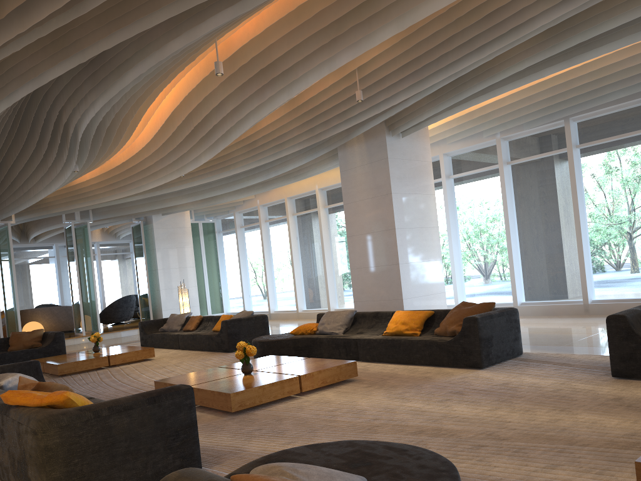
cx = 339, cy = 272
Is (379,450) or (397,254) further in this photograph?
(397,254)

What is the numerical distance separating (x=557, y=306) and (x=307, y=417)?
23.0 feet

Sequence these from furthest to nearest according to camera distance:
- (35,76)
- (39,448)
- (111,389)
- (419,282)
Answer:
(419,282), (111,389), (35,76), (39,448)

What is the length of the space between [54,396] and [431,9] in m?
4.45

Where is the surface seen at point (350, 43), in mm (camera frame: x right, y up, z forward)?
(117, 2405, 5832)

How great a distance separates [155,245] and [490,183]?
33.7ft

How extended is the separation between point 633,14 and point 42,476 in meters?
6.59

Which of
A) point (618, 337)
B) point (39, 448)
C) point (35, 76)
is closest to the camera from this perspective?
point (39, 448)

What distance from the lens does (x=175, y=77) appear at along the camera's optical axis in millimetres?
7592

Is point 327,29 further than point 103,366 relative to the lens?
No

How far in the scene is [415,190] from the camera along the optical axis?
10193mm

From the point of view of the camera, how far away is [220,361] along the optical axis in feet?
28.9

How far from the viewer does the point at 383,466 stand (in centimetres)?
246

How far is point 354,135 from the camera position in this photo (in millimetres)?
9539

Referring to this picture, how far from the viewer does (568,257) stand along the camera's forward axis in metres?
10.2

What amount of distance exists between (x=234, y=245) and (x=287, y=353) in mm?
10969

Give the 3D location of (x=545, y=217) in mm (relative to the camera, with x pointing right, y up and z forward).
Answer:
(3894, 1039, 10503)

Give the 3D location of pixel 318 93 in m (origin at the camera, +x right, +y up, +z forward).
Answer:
(-0.33, 2.76, 8.55)

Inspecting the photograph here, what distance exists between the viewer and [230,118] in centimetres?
843

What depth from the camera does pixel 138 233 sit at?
17189mm

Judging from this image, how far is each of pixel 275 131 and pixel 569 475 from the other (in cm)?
827

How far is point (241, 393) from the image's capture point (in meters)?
5.08

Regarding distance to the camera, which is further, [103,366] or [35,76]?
[103,366]
